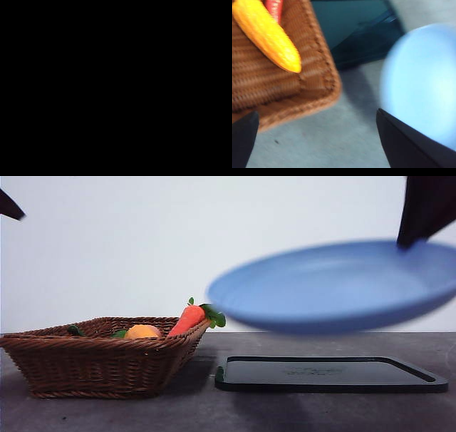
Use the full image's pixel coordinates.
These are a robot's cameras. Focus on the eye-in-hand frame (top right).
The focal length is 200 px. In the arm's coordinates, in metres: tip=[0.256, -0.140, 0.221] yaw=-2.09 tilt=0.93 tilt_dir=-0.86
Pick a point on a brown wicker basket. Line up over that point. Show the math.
Brown wicker basket: at (314, 75)
Where the gripper would land: (261, 150)
Gap right in the image ~ 0.063 m
Gap up in the image ~ 0.109 m
Image right, in the arm's axes = (cos(yaw), sin(yaw)) = (cos(-2.09), sin(-2.09)) = (-0.496, -0.868)
Image up, in the arm's axes = (-sin(yaw), cos(yaw)) = (0.868, -0.496)
Move = gap right * image right + gap up * image up = 0.063 * (-0.496, -0.868) + 0.109 * (0.868, -0.496) = (0.063, -0.109) m
Goal = tip + move = (0.256, -0.140) + (0.063, -0.109) = (0.319, -0.249) m
Distance to move = sqrt(0.063**2 + (-0.109)**2) = 0.126 m
Lined up before the move (within 0.02 m)? 0.126 >= 0.02, so no
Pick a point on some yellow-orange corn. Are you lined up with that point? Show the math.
Yellow-orange corn: at (266, 33)
Where the gripper would land: (261, 150)
Gap right in the image ~ -0.023 m (measured in the arm's xy plane; from this camera angle, the point appears right of the landing spot)
Gap up in the image ~ 0.149 m
Image right, in the arm's axes = (cos(yaw), sin(yaw)) = (cos(-2.09), sin(-2.09)) = (-0.496, -0.868)
Image up, in the arm's axes = (-sin(yaw), cos(yaw)) = (0.868, -0.496)
Move = gap right * image right + gap up * image up = -0.023 * (-0.496, -0.868) + 0.149 * (0.868, -0.496) = (0.141, -0.054) m
Goal = tip + move = (0.256, -0.140) + (0.141, -0.054) = (0.397, -0.194) m
Distance to move = sqrt(0.141**2 + (-0.054)**2) = 0.151 m
Lined up (within 0.02 m)? 0.151 >= 0.02, so no
